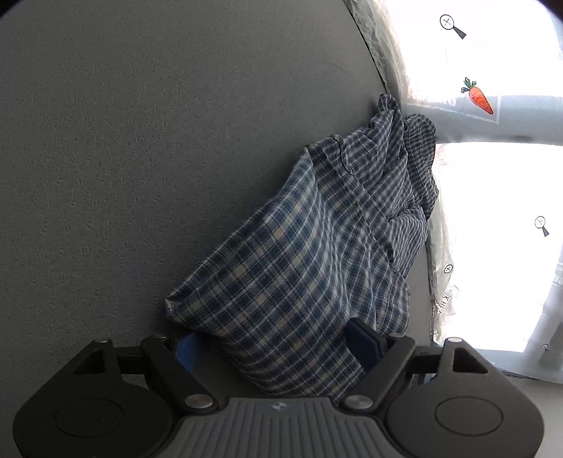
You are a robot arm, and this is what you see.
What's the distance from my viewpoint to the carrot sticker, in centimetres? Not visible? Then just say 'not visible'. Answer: around 32.7 centimeters
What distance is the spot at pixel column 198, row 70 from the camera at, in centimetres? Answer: around 14.7 centimeters
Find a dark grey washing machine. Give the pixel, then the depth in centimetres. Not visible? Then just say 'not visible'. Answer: not visible
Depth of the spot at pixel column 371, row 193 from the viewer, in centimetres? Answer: around 27.3 centimeters
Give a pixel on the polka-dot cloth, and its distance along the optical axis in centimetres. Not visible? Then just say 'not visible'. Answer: not visible
